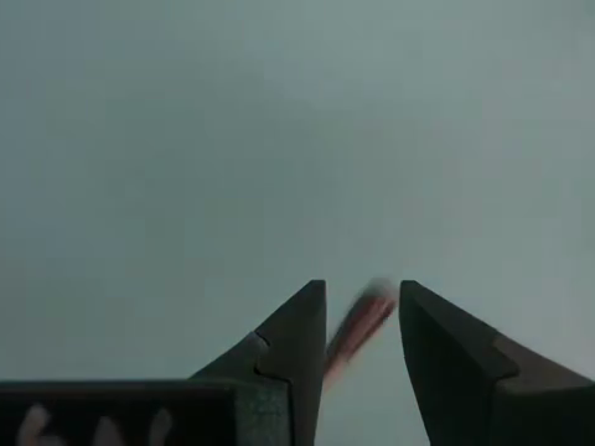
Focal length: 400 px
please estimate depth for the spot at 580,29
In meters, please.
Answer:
0.172
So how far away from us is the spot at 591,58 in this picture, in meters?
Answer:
0.180
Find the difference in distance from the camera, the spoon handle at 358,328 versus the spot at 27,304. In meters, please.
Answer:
0.051
